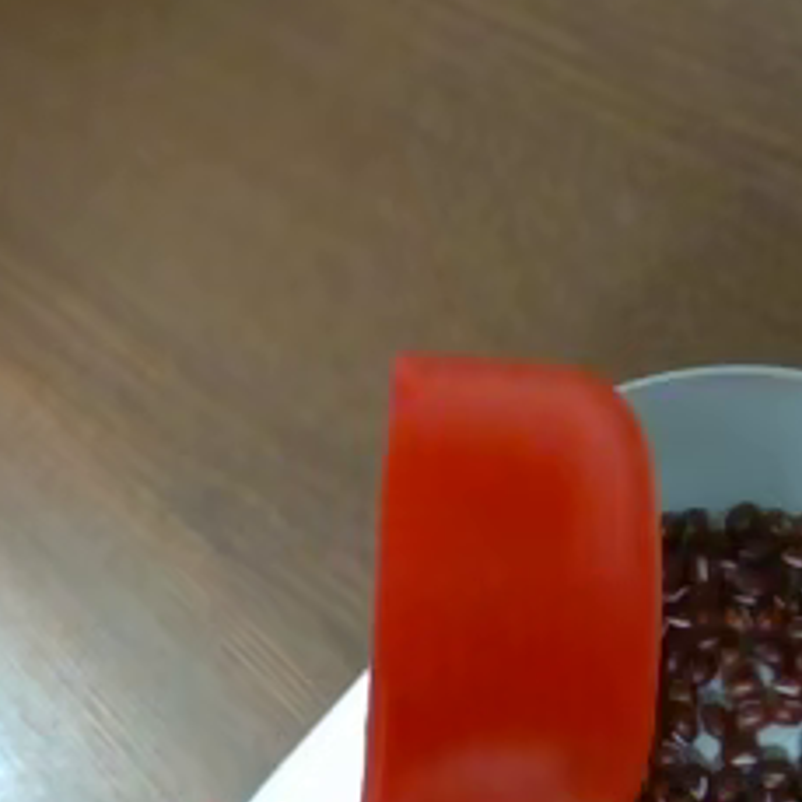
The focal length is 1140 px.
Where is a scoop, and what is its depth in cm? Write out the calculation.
Position in the image: (516, 579)
Edges: (375, 635), (655, 654)
Size in pixels = sqrt((655 - 375)**2 + (654 - 635)**2) = 281 px
Actual size ~ 2.7 cm
Distance = focal length * actual size / size in pixels = 1140 * 2.7 / 281 = 11.0 cm
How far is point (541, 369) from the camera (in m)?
0.122
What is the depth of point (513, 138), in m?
0.350
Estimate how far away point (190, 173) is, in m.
0.405
